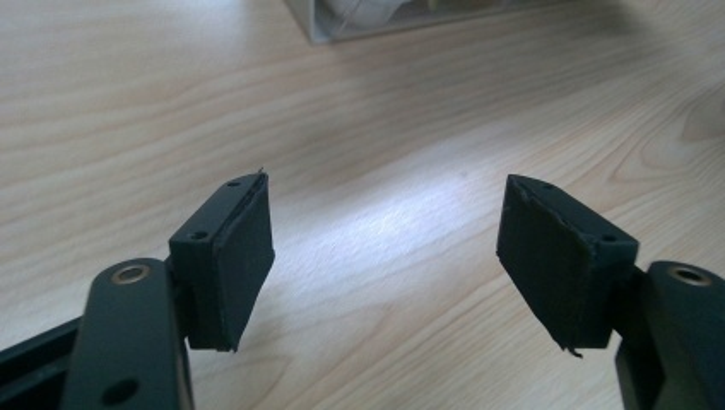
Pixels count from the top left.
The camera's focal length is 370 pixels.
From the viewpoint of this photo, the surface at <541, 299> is 0.087 m away.
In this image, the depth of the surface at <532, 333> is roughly 0.142 m.
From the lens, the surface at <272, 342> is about 0.123 m away.
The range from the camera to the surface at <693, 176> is 0.204 m.
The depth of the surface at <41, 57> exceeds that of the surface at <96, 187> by 0.023 m.
